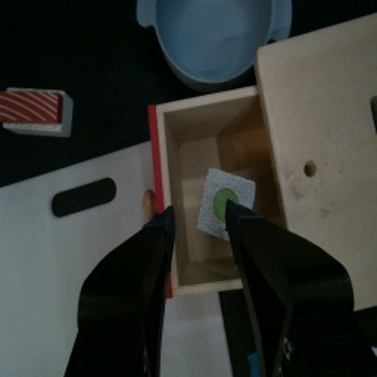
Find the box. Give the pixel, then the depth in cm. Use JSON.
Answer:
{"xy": [317, 118], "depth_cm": 16.4}

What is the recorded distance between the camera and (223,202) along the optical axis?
17.7 centimetres

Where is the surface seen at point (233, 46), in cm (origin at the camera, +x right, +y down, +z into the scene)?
(5.3, -13.0, 27.9)

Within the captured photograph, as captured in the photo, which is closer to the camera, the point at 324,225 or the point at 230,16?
the point at 324,225

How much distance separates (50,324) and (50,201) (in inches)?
4.31

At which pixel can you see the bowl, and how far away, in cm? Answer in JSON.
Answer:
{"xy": [214, 37], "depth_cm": 28.4}

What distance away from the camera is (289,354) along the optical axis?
7.4 cm

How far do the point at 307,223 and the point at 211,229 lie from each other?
0.067 m

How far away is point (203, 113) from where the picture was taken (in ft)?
0.660

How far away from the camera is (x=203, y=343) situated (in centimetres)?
25.5

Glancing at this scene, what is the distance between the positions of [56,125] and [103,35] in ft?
0.356

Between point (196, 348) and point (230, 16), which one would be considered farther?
point (230, 16)

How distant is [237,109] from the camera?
0.205 meters

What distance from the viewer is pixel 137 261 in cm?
8.4

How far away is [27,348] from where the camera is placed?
26.7cm

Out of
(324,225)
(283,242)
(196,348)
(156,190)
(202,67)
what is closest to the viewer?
(283,242)

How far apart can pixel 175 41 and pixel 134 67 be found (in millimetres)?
57

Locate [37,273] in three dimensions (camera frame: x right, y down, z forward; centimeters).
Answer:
(-18.4, 7.6, 27.5)

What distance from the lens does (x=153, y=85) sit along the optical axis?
0.944ft

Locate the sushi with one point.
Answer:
(225, 202)
